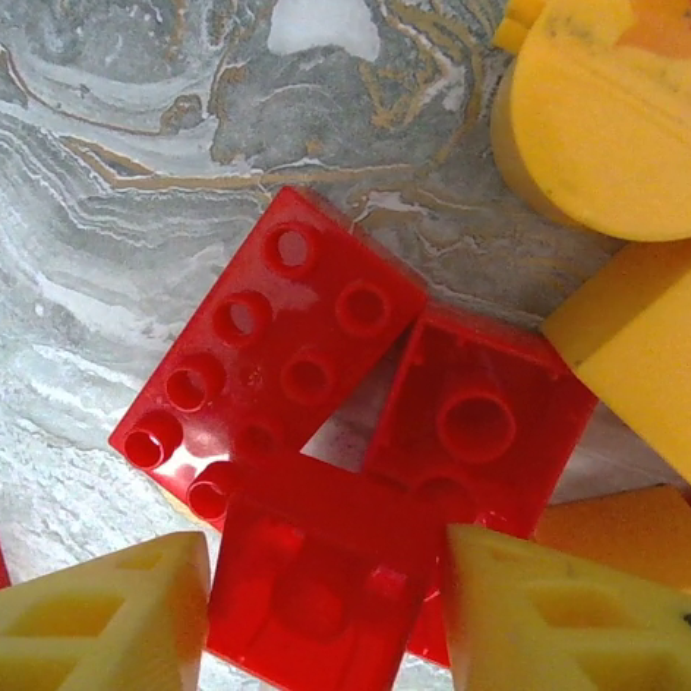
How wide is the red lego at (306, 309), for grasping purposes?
3.1 cm.

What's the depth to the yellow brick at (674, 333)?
7.9 cm.

